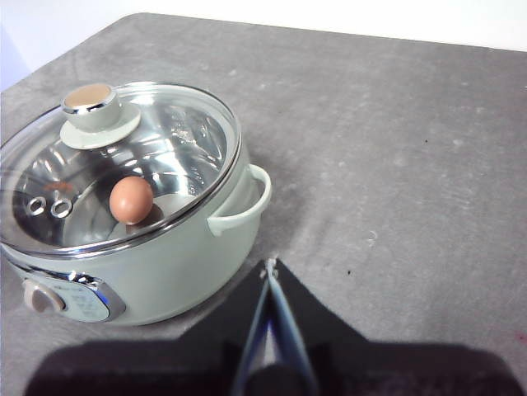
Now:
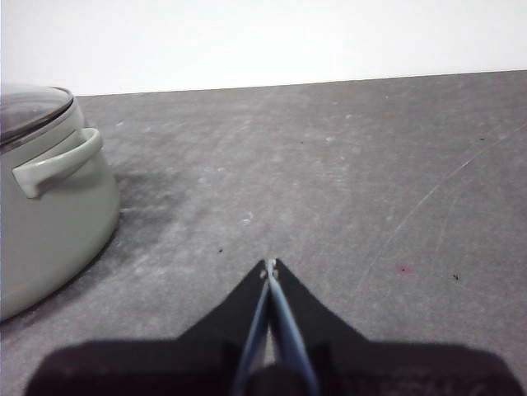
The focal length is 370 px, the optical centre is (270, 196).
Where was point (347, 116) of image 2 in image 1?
[478, 110]
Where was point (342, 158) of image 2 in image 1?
[470, 176]
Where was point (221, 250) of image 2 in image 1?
[349, 272]
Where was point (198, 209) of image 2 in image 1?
[324, 215]
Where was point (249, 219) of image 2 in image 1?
[374, 239]
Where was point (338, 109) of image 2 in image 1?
[468, 95]
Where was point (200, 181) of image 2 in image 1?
[323, 176]
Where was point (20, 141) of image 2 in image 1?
[213, 193]
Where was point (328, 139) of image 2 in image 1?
[455, 143]
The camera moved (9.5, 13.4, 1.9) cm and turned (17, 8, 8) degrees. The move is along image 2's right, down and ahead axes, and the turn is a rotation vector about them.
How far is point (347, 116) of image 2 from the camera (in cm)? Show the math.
Match in image 1: (478, 110)
Lens distortion: small
Without the rotation = (478, 110) rotated by (-17, -8, -8) degrees = (404, 201)
Disparity in y = 201 − 116 = 85 px
Pixels from centre = 201 − 196 = 5 px
Depth = (focal length × move down − pixels from centre × move ahead) / disparity = (370 × 13.4 − 5 × 1.9) / 85 = (4958 − 9.5) / 85 = 4948.5 / 85 = 58.2 cm
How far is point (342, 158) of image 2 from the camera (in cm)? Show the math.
Match in image 1: (470, 176)
Lens distortion: small
Without the rotation = (470, 176) rotated by (-17, -8, -8) degrees = (413, 262)
Disparity in y = 262 − 158 = 104 px
Pixels from centre = 262 − 196 = 66 px
Depth = (focal length × move down − pixels from centre × move ahead) / disparity = (370 × 13.4 − 66 × 1.9) / 104 = (4958 − 125.4) / 104 = 4832.6 / 104 = 46.5 cm
